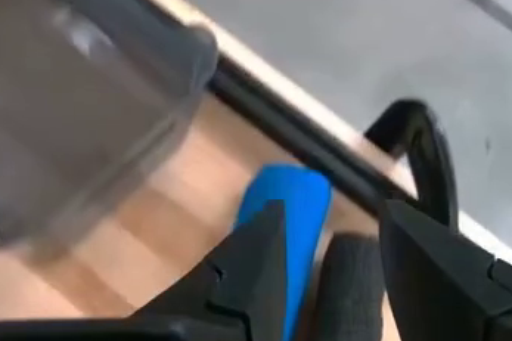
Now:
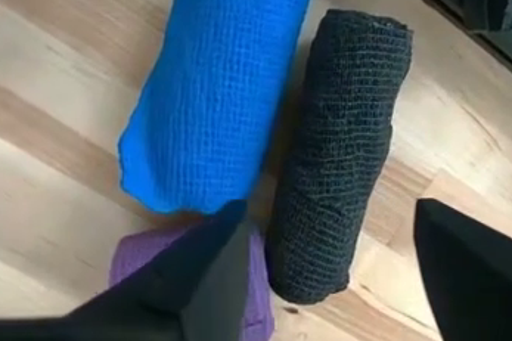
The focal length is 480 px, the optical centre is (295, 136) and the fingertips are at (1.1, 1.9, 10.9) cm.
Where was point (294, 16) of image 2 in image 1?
[313, 235]
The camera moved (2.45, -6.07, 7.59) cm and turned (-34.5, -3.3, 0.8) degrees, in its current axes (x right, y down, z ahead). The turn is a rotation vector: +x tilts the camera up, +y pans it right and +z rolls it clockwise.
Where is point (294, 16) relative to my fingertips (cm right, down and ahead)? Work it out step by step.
Same point in image 1: (313, 235)
Lens distortion: small
Corrected for the turn = (313, 235) rotated by (34.5, 3.3, -0.8) degrees = (343, -67)
Parallax in y = -67 − 16 = -83 px
Pixels from centre = -67 − 136 = -203 px
Depth = (focal length × move down − pixels from centre × move ahead) ÷ parallax = (480 × (-6.07) − (-203) × 7.59) ÷ (-83) = (-2913.6 − (-1540.77)) ÷ (-83) = -1372.83 ÷ (-83) = 16.5 cm
Right of the camera = (x − centre x) × depth ÷ focal length = (294 − 295) × 16.5 ÷ 480 = 0.0 cm
Down from the camera = (y − centre y) × depth ÷ focal length = (16 − 136) × 16.5 ÷ 480 = -4.1 cm
Offset = (right, down, depth) − fingertips = (0.0, -4.1, 16.5) − (1.1, 1.9, 10.9) = (-1.1, -6.0, 5.6) cm
Between the fingers? no
